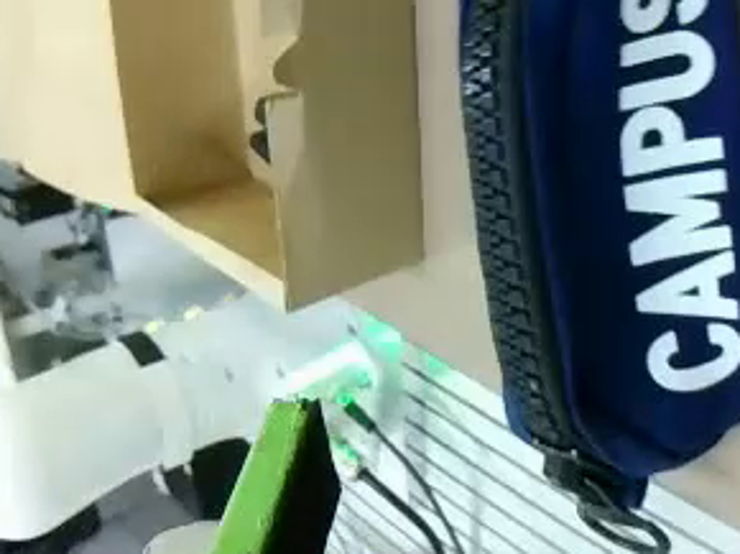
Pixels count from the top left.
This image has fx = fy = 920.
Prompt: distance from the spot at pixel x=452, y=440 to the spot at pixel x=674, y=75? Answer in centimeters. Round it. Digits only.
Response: 54

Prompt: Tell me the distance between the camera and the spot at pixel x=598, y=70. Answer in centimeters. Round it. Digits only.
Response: 28

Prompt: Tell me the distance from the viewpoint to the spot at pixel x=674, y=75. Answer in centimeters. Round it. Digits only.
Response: 29

